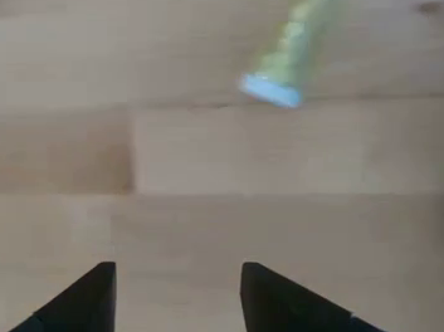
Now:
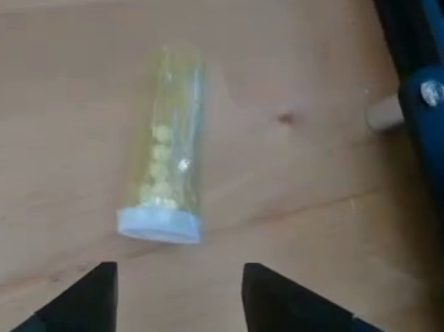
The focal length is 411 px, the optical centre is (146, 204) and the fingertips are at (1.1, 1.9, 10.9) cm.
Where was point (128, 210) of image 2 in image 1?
[248, 75]
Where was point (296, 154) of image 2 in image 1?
[425, 44]
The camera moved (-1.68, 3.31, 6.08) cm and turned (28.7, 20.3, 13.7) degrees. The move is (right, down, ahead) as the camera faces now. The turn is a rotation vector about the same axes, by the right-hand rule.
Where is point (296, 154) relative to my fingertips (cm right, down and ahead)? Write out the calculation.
Match in image 1: (425, 44)
Lens distortion: small
Corrected for the turn = (425, 44) rotated by (-28.7, -20.3, -13.7) degrees = (221, 231)
Shift in y = 231 - 154 = 77 px
Pixels from centre = 231 - 204 = 27 px
Depth = (focal length * move down - pixels from centre * move ahead) / shift = (411 * 3.31 - 27 * 6.08) / 77 = (1360.41 - 164.16) / 77 = 1196.25 / 77 = 15.5 cm
Right of the camera = (x - centre x) * depth / focal length = (296 - 146) * 15.5 / 411 = 5.7 cm
Down from the camera = (y - centre y) * depth / focal length = (154 - 204) * 15.5 / 411 = -1.9 cm
From the fingertips = (right, down, depth) - fingertips = (5.7, -1.9, 15.5) - (1.1, 1.9, 10.9) = (4.6, -3.8, 4.6) cm
Would closing now pinch that exact spot? no
